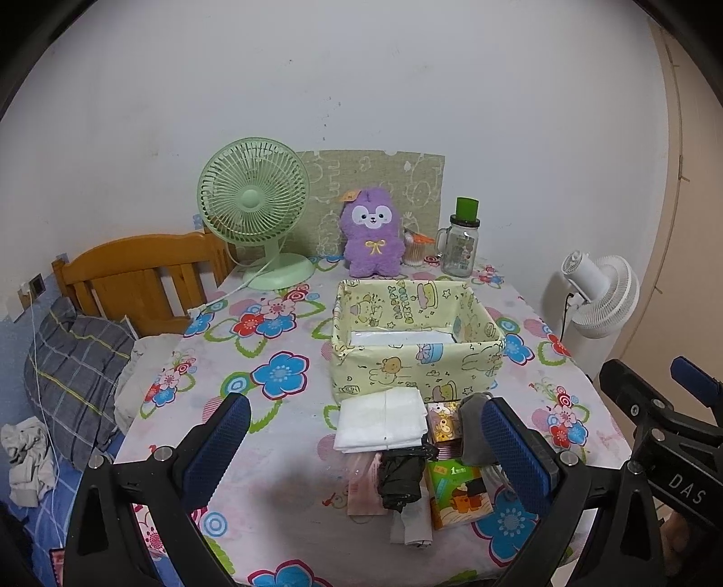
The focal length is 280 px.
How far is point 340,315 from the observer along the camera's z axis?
0.332 meters

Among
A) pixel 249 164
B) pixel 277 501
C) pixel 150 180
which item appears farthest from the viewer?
pixel 150 180

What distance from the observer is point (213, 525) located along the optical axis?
0.187 metres

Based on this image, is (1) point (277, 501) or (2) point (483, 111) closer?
(1) point (277, 501)

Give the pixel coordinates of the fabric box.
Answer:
(414, 337)

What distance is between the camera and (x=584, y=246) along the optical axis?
0.735m

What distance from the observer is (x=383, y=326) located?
43.1cm

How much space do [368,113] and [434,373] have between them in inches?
23.71

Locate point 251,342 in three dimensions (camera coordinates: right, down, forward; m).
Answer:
(-0.188, 0.043, 0.433)

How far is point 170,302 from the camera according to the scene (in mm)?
768

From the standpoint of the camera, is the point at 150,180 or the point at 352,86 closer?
the point at 352,86

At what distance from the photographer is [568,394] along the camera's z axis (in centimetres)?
32.6

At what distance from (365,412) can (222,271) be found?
0.619 m

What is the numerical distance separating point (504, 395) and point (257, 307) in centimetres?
45.9

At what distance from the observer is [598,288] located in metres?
0.604

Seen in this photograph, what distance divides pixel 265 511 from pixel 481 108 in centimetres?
88.6

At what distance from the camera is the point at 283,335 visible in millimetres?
449

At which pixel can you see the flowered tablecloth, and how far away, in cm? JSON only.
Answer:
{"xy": [253, 361], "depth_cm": 39.4}

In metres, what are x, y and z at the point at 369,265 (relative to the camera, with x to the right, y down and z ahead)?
(0.012, -0.111, 0.609)
